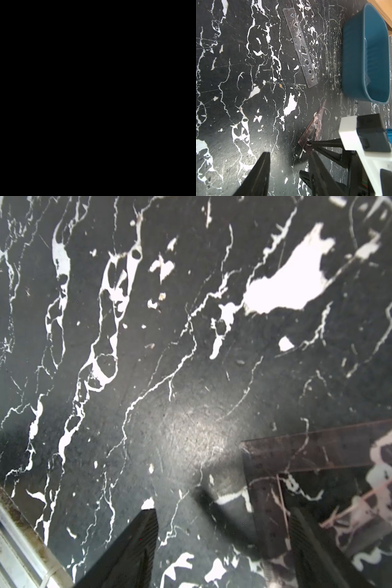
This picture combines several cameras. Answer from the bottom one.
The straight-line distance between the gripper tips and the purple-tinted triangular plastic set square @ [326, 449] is 52 millimetres.
